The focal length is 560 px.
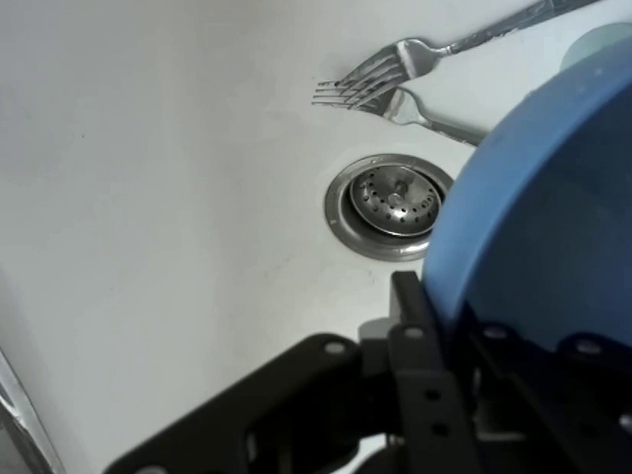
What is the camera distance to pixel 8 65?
236 millimetres

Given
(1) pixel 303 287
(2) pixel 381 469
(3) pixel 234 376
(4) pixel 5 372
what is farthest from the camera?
(3) pixel 234 376

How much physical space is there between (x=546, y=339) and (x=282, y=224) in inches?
12.98

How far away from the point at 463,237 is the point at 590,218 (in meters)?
0.071

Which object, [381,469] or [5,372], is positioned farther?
[5,372]

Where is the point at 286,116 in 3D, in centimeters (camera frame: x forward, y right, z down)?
(40.8, -2.2, -8.7)

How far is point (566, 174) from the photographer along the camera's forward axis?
0.169 metres

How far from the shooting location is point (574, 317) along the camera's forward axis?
19.2 centimetres

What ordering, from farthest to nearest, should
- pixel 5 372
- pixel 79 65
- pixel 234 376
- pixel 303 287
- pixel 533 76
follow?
pixel 234 376 > pixel 303 287 > pixel 533 76 > pixel 5 372 > pixel 79 65

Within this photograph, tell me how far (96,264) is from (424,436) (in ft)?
1.042

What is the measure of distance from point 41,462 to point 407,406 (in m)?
0.371

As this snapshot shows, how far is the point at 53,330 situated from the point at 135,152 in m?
0.120

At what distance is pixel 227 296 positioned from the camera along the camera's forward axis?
54.7cm

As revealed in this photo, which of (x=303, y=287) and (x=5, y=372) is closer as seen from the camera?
(x=5, y=372)

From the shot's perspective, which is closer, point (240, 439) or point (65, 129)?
point (240, 439)

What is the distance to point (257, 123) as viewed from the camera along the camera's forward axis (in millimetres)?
412

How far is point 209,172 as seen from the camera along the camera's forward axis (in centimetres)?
43.9

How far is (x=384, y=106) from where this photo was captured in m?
0.396

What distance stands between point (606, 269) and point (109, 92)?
26.1 cm

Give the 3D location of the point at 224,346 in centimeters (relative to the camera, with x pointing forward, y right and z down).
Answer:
(58.3, -9.4, 11.4)

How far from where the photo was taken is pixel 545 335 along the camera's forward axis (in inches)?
7.46

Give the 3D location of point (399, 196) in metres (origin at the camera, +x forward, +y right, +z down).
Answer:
(0.472, 0.070, -0.034)

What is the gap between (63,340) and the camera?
1.148ft
